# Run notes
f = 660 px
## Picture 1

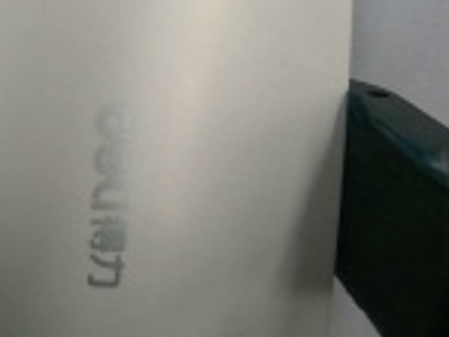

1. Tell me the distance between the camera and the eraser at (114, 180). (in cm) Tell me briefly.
Maybe 9.2 cm.
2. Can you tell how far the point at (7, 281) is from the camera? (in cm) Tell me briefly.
9.0 cm, roughly.
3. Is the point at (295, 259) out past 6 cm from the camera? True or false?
true
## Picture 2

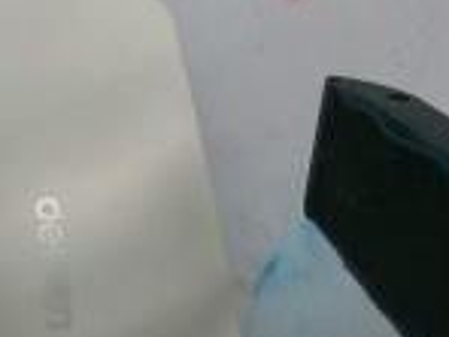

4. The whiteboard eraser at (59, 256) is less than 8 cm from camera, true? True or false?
false
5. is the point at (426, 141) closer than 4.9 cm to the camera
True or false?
false
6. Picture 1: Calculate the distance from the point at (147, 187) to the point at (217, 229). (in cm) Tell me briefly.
Somewhere around 1.2 cm.
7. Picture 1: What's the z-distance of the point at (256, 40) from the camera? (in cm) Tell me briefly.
Its depth is about 9.7 cm.
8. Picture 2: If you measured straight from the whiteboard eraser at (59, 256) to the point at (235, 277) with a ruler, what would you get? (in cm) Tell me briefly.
Straight line: 4.5 cm.
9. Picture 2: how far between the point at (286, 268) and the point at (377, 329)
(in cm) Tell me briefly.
About 2.2 cm.
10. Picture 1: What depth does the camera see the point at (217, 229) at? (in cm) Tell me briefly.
9.6 cm from the camera.
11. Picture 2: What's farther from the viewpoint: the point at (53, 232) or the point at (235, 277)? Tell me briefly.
The point at (235, 277), it's more distant.
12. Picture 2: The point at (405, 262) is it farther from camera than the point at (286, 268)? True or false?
false
